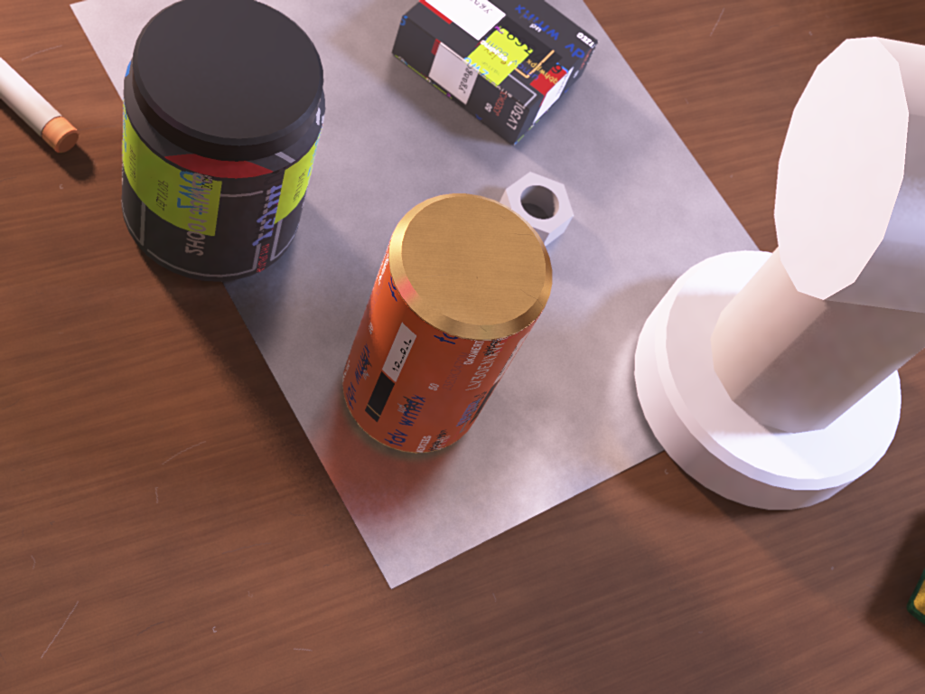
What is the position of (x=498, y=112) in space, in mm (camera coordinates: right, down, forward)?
(19, -123, 673)

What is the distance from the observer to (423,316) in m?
0.486

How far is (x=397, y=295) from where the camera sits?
1.611 ft

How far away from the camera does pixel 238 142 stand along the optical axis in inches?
20.11

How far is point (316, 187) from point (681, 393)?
0.680 feet

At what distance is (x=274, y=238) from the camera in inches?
23.07

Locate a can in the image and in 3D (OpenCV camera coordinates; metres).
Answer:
(444, 320), at (-0.007, -0.010, 0.485)

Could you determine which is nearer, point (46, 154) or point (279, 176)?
point (279, 176)

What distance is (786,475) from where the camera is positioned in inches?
23.27

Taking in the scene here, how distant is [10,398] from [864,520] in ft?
1.331

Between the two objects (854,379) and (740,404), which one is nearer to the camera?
(854,379)

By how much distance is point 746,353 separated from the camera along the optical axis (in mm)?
581

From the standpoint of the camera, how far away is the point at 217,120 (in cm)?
51.2

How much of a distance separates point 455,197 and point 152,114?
0.126 m

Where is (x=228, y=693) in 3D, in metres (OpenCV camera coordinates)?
(-0.095, 0.141, 0.522)

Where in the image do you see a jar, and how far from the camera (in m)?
(219, 136), 0.509 m

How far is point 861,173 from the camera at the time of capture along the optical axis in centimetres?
46.0

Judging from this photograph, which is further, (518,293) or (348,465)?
(348,465)

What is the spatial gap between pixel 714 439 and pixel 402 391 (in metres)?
0.153
